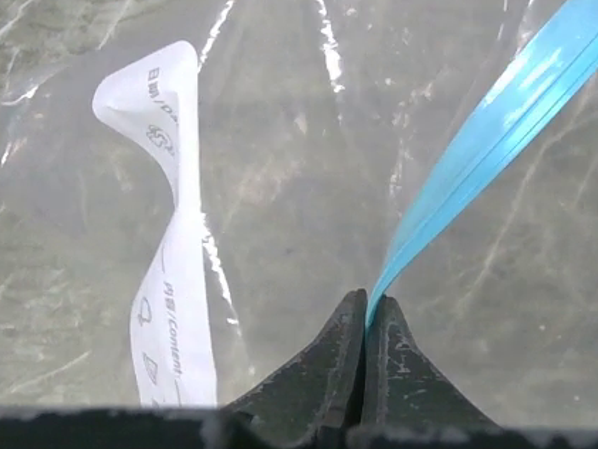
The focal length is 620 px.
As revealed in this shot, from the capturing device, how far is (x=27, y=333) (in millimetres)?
348

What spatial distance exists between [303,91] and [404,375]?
0.26 meters

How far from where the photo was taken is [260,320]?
1.101 feet

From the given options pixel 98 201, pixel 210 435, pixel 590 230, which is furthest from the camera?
pixel 98 201

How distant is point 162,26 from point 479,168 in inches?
10.63

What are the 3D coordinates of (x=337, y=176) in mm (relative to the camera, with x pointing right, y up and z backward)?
(22, 25, -331)

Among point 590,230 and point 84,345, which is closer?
point 590,230

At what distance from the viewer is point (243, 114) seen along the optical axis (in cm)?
33.6

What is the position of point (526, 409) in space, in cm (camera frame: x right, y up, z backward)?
(12.5, -10.2, -32.1)

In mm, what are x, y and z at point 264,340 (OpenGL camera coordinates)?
(-17, -62, -335)

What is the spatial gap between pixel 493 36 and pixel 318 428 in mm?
299

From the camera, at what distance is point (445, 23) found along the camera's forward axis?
0.33 metres

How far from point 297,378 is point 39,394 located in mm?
296

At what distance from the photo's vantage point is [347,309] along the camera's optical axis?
0.423ft

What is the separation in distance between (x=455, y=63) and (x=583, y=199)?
0.337 feet

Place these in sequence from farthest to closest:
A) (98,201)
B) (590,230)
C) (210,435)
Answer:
(98,201), (590,230), (210,435)

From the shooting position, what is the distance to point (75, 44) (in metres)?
0.34

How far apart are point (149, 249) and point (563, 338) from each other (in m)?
0.23

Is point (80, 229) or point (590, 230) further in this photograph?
point (80, 229)

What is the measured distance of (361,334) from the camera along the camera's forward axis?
114 millimetres

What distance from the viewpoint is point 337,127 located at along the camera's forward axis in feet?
1.09

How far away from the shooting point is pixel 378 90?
0.33 metres
